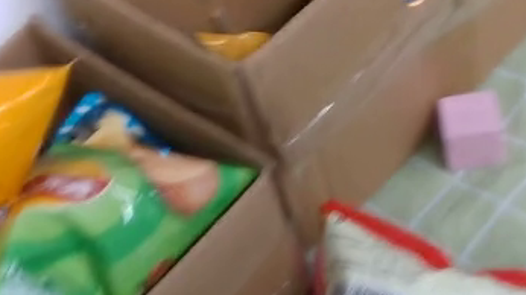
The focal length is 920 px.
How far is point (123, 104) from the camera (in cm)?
52.5
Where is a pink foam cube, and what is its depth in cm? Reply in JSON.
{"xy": [470, 117], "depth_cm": 65.0}
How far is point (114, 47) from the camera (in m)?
0.55
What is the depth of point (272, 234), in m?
0.47
